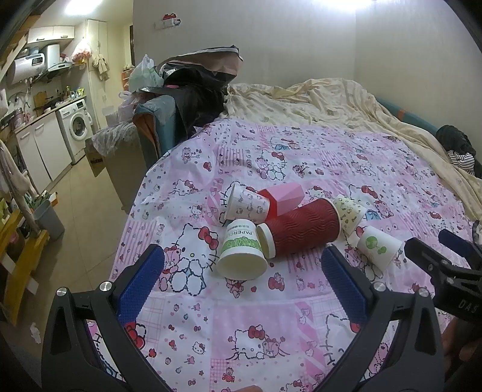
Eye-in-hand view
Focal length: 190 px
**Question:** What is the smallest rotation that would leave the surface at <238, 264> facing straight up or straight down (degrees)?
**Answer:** 76 degrees.

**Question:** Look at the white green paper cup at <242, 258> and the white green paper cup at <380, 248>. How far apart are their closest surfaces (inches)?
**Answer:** 7.1 inches.

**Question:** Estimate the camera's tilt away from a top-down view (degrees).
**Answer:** 49 degrees.

